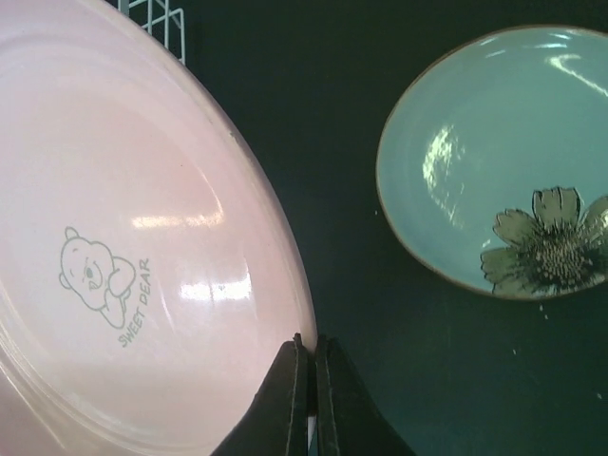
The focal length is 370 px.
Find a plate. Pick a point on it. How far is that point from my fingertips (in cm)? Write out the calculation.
Where the fingertips would meet: pixel (310, 358), depth ~ 9.6 cm
Plate: pixel (492, 152), depth ~ 28.7 cm
Ahead = object depth - fingertip depth = 28.7 - 9.6 = 19.1 cm
Right of the fingertips ~ 14.7 cm
Down from the fingertips ~ -9.3 cm
Straight-line distance = sqrt(ahead**2 + right**2 + down**2) = sqrt(19.1**2 + 14.7**2 + (-9.3)**2) = 25.8 cm
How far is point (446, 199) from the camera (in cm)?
30.1
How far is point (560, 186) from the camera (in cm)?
26.6
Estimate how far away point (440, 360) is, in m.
0.305
